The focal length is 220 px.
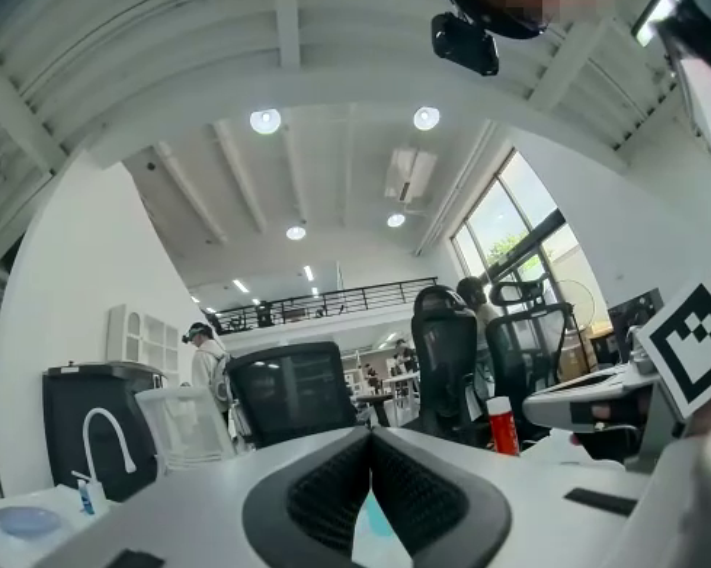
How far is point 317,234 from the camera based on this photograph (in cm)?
673.1

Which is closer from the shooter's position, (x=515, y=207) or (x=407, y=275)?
(x=515, y=207)

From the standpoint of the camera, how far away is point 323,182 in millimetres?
5468

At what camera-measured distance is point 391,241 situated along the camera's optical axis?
6.937m

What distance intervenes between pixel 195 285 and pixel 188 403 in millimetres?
6832

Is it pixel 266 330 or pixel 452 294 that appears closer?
pixel 452 294

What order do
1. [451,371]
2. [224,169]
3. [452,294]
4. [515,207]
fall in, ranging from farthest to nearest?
[224,169] → [515,207] → [452,294] → [451,371]

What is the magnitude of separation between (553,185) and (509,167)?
1311 mm

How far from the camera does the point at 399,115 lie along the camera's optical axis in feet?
12.929

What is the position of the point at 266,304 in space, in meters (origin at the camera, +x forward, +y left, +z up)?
(6.111, 2.559, -0.545)

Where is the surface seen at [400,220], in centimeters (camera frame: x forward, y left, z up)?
(577.5, -118.2, 172.3)

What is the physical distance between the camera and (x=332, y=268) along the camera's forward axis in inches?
271.93

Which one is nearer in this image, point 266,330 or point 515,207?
point 515,207

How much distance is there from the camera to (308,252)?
668.8cm

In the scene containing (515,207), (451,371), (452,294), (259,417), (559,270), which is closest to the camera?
(259,417)

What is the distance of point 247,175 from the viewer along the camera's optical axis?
501.4 cm

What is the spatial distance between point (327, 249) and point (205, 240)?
3.853m

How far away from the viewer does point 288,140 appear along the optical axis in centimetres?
423.0

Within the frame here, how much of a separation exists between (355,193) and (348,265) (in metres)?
2.058

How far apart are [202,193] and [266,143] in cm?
218.5

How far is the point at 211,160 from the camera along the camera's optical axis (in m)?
4.423

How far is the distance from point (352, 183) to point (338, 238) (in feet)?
5.958

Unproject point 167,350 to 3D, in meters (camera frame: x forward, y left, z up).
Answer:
(2.288, 2.448, -0.778)
